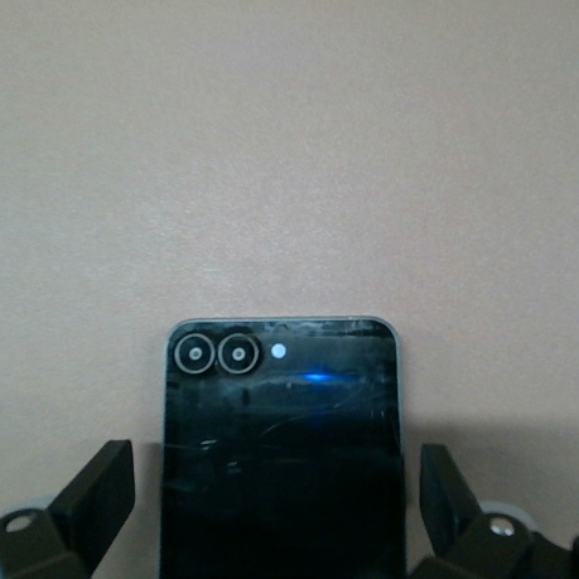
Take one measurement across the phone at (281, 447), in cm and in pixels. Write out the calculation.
Physical size ≈ 7.3 cm
Edges: (164, 447), (401, 447)
Size in the image = 401 − 164 = 237 px
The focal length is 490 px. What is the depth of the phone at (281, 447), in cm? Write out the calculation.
Depth = focal length × physical size ÷ size in the image = 490 × 7.3 ÷ 237 = 15.1 cm
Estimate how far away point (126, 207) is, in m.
0.17
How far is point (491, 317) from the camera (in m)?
0.16
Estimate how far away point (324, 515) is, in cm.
14.7
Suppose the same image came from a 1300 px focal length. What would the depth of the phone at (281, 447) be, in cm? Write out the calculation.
Depth = focal length × physical size ÷ size in the image = 1300 × 7.3 ÷ 237 = 40.0 cm
